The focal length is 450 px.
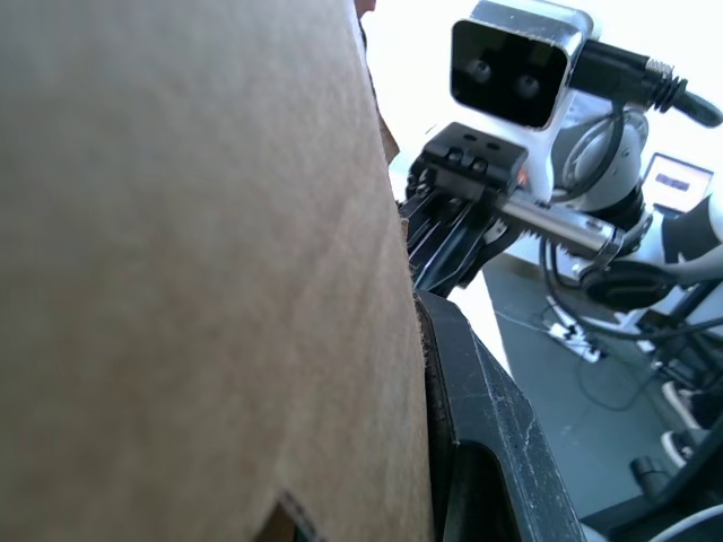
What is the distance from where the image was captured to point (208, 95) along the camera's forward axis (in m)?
0.041

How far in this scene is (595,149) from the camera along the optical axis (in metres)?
0.218

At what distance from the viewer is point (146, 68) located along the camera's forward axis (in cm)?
3.7

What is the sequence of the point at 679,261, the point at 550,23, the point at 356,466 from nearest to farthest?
1. the point at 356,466
2. the point at 550,23
3. the point at 679,261

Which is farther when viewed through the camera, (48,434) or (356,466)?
(356,466)

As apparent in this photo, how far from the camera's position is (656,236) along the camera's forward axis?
0.322 metres

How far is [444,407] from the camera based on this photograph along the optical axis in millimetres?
60

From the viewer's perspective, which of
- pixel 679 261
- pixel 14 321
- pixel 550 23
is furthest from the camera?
pixel 679 261

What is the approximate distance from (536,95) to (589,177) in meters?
0.102

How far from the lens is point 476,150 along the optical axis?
0.173 meters

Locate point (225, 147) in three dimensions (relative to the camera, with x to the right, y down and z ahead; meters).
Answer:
(-0.013, -0.011, 0.041)

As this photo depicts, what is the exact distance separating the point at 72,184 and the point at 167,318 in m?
0.012

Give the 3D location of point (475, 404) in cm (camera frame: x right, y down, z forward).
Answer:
(1.6, 1.9, 6.1)

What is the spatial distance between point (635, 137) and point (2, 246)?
0.265 m

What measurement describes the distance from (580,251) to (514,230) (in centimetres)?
2.6

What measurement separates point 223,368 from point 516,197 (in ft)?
0.526

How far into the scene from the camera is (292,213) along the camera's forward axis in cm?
4.8

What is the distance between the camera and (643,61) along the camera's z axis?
13.8 cm

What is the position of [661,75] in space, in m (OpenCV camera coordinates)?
(0.094, -0.060, 0.136)

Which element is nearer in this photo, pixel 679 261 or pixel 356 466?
pixel 356 466

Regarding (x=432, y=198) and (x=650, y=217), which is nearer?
(x=432, y=198)

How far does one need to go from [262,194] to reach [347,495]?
3.5 cm

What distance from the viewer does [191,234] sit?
0.124 ft
